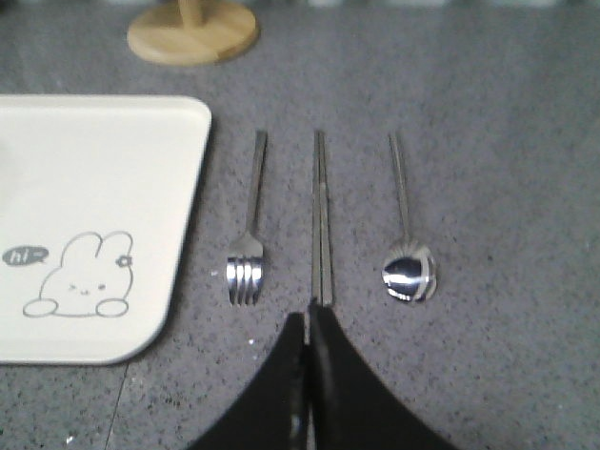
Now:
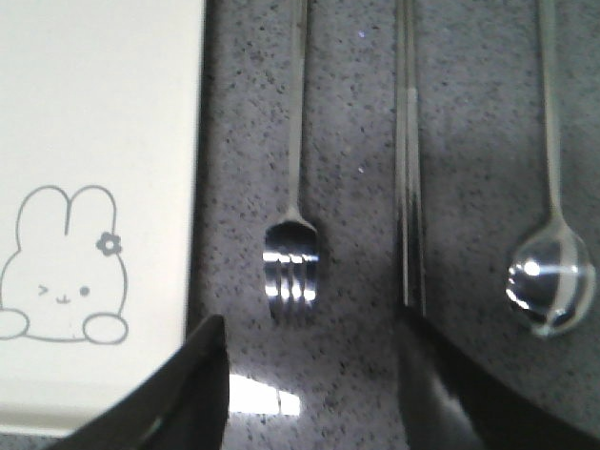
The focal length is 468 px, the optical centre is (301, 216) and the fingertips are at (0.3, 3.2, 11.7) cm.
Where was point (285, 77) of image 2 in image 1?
[248, 181]
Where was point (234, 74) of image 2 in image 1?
[218, 181]
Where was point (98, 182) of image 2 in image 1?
[123, 229]
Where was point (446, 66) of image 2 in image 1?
[343, 176]
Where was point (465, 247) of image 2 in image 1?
[357, 258]
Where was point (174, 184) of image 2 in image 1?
[173, 230]
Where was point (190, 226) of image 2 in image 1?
[179, 249]
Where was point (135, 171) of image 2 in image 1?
[149, 223]
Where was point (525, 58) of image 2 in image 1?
[387, 173]
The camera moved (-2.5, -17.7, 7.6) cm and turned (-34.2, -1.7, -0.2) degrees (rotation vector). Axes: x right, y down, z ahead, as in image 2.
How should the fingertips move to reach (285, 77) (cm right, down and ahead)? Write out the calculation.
In image 1: (248, 181)
Lens distortion: small
With the camera's turn undone = (248, 181) rotated by (34.2, 1.7, 0.2) degrees = (251, -155)
Parallax in y = -155 - 77 = -232 px
Pixels from centre = -155 - 216 = -371 px
Depth = (focal length · move down - pixels from centre · move ahead) / parallax = (468 · (-17.7) - (-371) · 7.6) / (-232) = (-8283.6 - (-2819.6)) / (-232) = -5464 / (-232) = 23.6 cm
Right of the camera = (x - centre x) · depth / focal length = (285 - 301) · 23.6 / 468 = -0.8 cm
Down from the camera = (y - centre y) · depth / focal length = (77 - 216) · 23.6 / 468 = -7.0 cm
Offset = (right, down, depth) - fingertips = (-0.8, -7.0, 23.6) - (0.3, 3.2, 11.7) = (-1.1, -10.2, 11.9) cm
Between the fingers? no
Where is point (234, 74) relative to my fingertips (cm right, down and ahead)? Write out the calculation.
In image 1: (218, 181)
Lens distortion: small
With the camera's turn undone = (218, 181) rotated by (34.2, 1.7, 0.2) degrees = (213, -155)
Parallax in y = -155 - 74 = -229 px
Pixels from centre = -155 - 216 = -371 px
Depth = (focal length · move down - pixels from centre · move ahead) / parallax = (468 · (-17.7) - (-371) · 7.6) / (-229) = (-8283.6 - (-2819.6)) / (-229) = -5464 / (-229) = 23.9 cm
Right of the camera = (x - centre x) · depth / focal length = (234 - 301) · 23.9 / 468 = -3.4 cm
Down from the camera = (y - centre y) · depth / focal length = (74 - 216) · 23.9 / 468 = -7.3 cm
Offset = (right, down, depth) - fingertips = (-3.4, -7.3, 23.9) - (0.3, 3.2, 11.7) = (-3.7, -10.5, 12.2) cm
Between the fingers? no
